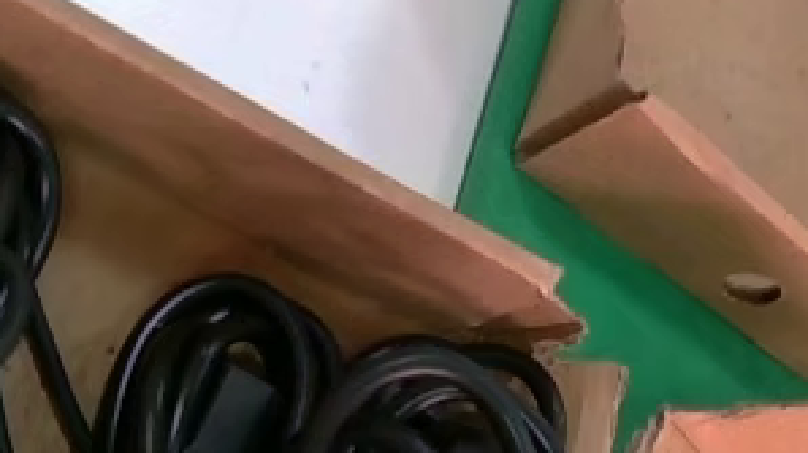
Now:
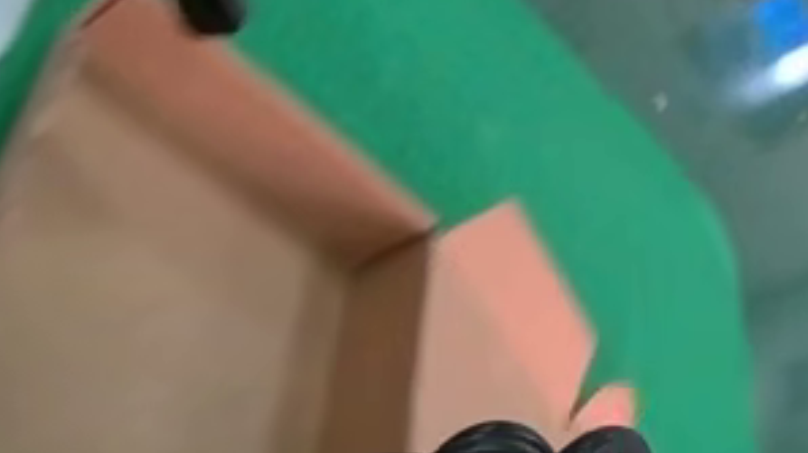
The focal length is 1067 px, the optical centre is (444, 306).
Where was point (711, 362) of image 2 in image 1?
out of view
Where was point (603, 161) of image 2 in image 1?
out of view
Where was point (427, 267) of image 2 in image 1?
out of view
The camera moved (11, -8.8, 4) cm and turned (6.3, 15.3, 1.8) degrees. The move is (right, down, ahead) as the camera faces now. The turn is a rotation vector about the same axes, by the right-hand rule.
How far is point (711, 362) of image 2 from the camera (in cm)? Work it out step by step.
Match in image 1: out of view, so can't triangulate
Estimated depth ≈ 79.1 cm
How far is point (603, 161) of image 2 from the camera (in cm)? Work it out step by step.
Match in image 1: out of view, so can't triangulate
Estimated depth ≈ 77.9 cm
